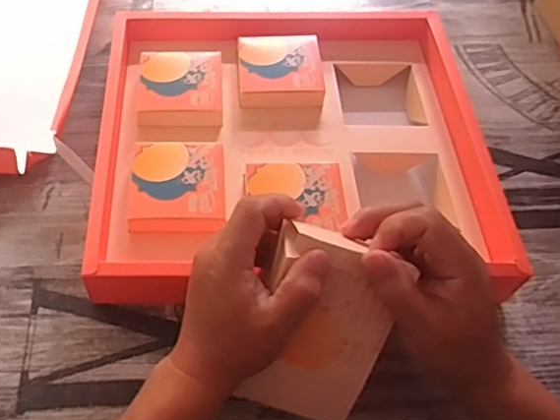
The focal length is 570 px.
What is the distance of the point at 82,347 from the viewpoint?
47.3cm

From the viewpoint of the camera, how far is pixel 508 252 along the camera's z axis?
19.90 inches

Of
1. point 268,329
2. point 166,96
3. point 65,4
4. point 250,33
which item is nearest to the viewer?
point 268,329

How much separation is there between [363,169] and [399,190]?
4.4 centimetres

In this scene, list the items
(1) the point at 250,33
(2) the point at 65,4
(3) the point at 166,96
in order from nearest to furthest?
(3) the point at 166,96 → (1) the point at 250,33 → (2) the point at 65,4

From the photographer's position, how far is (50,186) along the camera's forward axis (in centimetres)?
54.7

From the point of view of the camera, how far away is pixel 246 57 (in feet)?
1.978

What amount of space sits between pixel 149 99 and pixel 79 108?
0.105 meters

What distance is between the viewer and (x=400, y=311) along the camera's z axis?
38.2 cm

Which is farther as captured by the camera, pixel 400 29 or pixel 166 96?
pixel 400 29

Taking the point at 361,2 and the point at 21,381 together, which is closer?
the point at 21,381

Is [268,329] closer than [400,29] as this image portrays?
Yes

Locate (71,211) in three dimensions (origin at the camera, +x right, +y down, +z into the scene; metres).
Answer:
(-0.204, 0.002, 0.535)

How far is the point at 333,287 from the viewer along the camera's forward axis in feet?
1.302

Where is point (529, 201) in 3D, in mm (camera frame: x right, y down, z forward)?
(243, -11, 605)

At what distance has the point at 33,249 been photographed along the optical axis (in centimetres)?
51.0

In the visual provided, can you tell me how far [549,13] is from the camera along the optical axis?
2.426ft

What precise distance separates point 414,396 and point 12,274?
36.2cm

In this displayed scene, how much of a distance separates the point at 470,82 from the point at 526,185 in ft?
0.472

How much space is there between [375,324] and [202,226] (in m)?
0.168

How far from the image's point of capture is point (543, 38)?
73.7cm

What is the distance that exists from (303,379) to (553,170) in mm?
371

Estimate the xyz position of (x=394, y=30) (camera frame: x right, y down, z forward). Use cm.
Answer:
(12.7, -20.4, 65.4)
